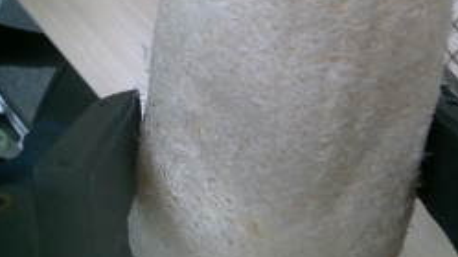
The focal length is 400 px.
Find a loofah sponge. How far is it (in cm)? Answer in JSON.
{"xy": [304, 22], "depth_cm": 6.3}
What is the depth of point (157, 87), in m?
0.078
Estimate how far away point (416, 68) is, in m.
0.071
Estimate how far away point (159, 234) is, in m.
0.083
